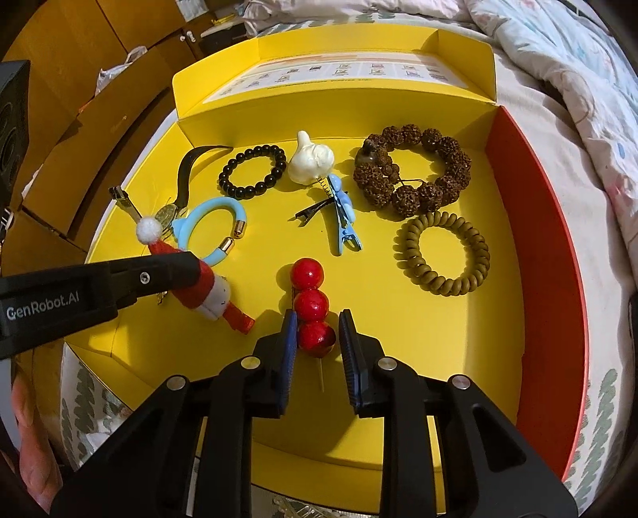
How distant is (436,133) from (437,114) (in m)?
0.019

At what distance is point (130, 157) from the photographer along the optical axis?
736 millimetres

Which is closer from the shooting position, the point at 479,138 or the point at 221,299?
the point at 221,299

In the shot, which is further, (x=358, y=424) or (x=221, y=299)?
(x=221, y=299)

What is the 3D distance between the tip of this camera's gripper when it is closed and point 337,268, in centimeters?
3.8

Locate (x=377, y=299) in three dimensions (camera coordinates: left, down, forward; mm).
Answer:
(-35, 25, 136)

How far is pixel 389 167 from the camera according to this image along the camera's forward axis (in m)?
0.164

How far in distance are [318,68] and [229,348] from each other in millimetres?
287

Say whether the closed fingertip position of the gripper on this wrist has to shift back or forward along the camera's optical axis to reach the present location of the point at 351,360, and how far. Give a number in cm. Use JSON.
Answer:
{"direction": "back", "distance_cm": 4.7}

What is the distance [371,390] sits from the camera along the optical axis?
6.9cm

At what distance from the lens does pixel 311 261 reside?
13.8cm

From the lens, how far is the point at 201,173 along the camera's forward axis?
0.778ft

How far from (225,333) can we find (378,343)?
0.323 feet

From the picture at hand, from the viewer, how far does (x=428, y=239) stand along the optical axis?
146 mm

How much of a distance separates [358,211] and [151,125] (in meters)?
1.106

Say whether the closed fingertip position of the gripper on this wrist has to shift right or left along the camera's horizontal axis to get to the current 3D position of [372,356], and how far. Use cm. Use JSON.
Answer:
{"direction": "right", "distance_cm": 2.0}

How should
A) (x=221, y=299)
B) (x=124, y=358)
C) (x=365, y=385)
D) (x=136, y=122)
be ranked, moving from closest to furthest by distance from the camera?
(x=365, y=385) → (x=221, y=299) → (x=124, y=358) → (x=136, y=122)

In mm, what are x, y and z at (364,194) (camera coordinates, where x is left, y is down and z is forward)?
(-32, -41, 157)

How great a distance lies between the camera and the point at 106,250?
0.163m

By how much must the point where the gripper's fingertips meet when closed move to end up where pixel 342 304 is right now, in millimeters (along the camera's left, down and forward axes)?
(-14, -9, 9)

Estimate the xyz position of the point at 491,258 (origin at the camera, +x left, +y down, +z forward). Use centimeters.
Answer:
(-11.4, 0.1, 13.1)

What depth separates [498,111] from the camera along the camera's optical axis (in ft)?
0.448

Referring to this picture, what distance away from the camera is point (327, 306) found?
0.422ft

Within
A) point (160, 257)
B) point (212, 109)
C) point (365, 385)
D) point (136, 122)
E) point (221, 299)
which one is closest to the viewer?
point (365, 385)

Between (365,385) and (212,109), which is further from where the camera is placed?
(212,109)

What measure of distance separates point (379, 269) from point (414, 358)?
56 mm

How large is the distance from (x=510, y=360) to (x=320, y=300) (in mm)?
120
